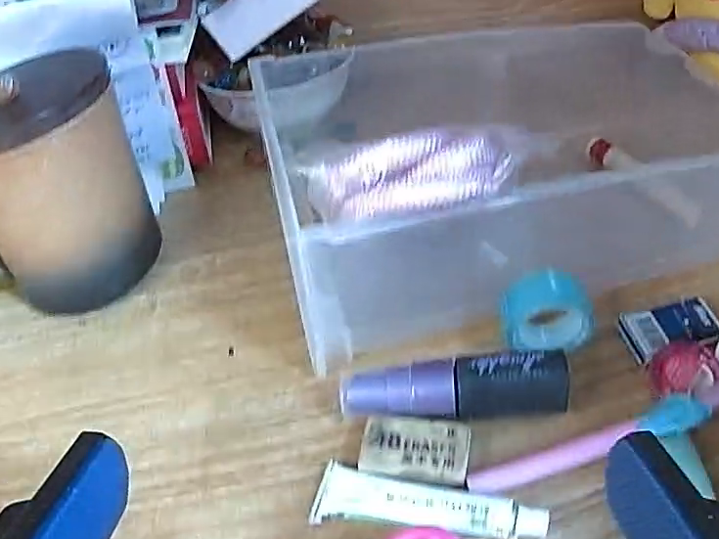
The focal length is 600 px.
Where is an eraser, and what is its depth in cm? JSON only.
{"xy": [415, 447], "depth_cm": 21.5}
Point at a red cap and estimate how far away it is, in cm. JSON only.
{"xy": [600, 151], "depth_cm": 34.5}
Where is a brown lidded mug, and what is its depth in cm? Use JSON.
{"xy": [50, 196], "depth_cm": 23.6}
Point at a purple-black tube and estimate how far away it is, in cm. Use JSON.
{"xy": [455, 386], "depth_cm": 22.0}
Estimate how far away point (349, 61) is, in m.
0.326
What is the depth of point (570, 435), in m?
0.223
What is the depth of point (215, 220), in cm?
33.8
